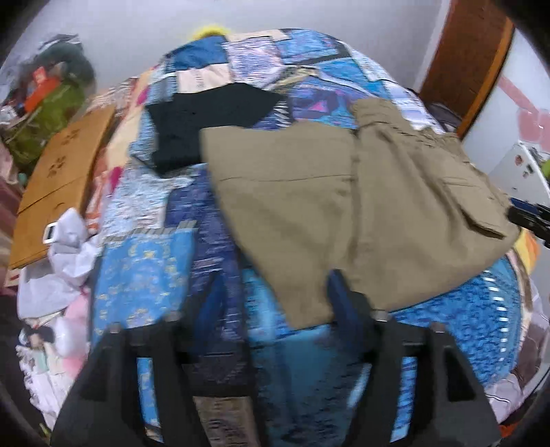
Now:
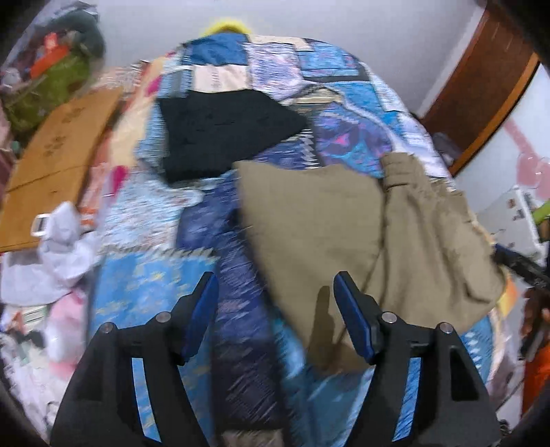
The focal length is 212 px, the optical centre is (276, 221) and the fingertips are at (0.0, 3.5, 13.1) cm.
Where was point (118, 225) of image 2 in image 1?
[116, 217]
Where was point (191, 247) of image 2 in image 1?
[178, 222]
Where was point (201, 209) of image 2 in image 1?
[187, 188]
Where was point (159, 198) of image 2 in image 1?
[153, 189]
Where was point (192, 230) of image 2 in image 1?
[179, 207]
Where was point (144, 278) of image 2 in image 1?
[137, 257]
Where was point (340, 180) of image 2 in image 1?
[308, 131]
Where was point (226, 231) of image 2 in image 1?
[209, 203]
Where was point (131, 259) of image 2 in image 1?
[126, 243]
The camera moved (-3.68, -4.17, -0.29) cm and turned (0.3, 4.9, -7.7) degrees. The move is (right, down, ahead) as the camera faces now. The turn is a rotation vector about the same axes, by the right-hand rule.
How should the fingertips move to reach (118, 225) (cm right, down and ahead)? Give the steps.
In image 1: (116, 217)
Lens distortion: too large to triangulate
Estimated depth ≈ 22.6 cm
Right of the camera ≈ -21.2 cm
Down from the camera ≈ 0.5 cm
From the fingertips = (right, down, depth) − fingertips = (-21.2, 0.5, 22.6) − (0.0, 3.5, 13.1) = (-21.2, -3.0, 9.5) cm
Between the fingers? no
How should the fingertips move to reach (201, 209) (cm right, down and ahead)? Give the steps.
In image 1: (187, 188)
Lens distortion: too large to triangulate
Estimated depth ≈ 23.9 cm
Right of the camera ≈ -8.9 cm
Down from the camera ≈ -1.4 cm
From the fingertips = (right, down, depth) − fingertips = (-8.9, -1.4, 23.9) − (0.0, 3.5, 13.1) = (-8.9, -4.9, 10.8) cm
Between the fingers? no
